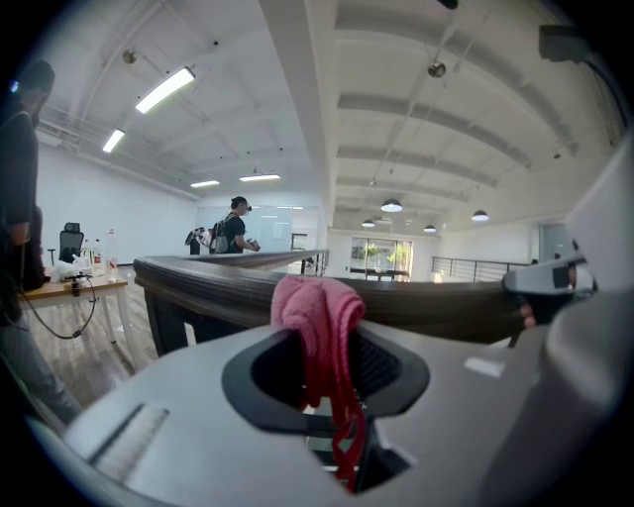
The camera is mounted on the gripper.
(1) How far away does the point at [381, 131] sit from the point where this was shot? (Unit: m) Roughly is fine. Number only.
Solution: 2.7
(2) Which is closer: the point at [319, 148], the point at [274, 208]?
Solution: point at [319, 148]
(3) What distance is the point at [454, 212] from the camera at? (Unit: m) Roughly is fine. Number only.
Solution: 5.1
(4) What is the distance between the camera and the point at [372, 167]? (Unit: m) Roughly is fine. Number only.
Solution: 4.0
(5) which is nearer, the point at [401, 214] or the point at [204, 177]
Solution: point at [204, 177]
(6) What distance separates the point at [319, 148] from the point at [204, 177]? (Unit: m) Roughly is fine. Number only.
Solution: 5.5
